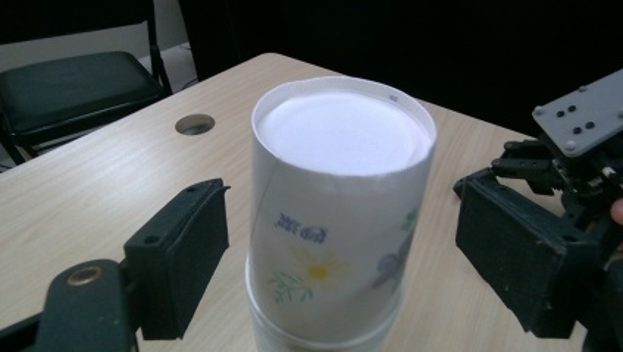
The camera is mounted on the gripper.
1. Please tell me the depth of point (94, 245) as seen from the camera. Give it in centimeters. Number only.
27.0
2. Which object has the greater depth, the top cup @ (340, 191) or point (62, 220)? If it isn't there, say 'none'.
point (62, 220)
